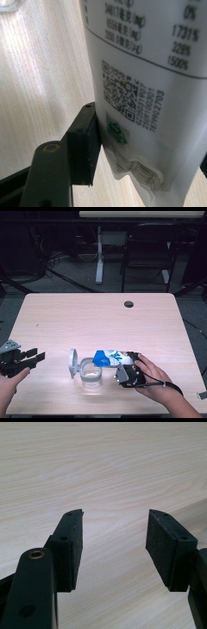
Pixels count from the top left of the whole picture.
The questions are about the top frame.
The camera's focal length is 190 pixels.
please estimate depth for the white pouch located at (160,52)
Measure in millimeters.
45 millimeters

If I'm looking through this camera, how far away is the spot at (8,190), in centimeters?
6.6 centimeters

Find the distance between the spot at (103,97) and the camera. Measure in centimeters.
7.0 centimeters

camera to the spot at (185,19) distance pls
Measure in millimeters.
38 millimeters

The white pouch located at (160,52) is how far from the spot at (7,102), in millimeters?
132 millimeters

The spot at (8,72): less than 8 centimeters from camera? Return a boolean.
false

